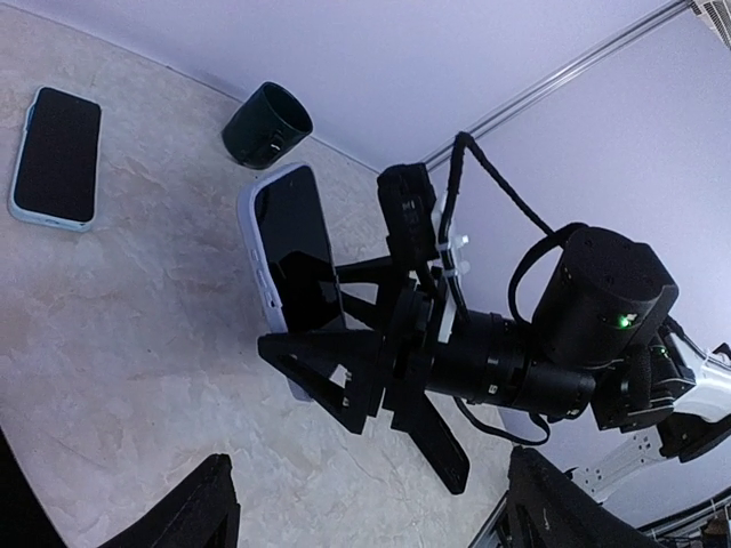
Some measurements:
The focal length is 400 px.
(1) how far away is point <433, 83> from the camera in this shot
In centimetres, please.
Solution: 71.8
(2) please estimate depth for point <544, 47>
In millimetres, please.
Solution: 711
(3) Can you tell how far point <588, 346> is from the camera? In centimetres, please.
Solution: 19.0
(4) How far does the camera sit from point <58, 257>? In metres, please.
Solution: 0.234
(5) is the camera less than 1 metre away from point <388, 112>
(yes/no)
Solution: yes
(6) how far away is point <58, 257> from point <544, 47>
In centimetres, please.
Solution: 90.3
